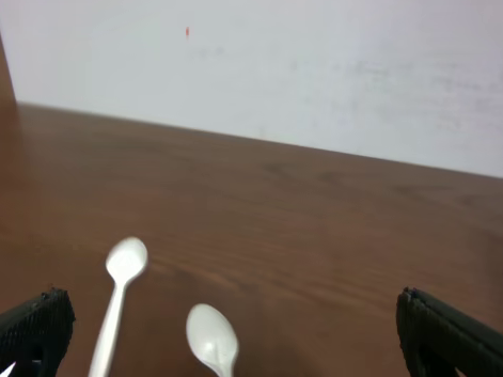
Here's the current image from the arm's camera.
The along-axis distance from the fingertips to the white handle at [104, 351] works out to 11cm.
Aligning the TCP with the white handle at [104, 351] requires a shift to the left.
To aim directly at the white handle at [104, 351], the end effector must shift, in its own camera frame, down.
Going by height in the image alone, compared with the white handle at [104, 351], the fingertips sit higher.
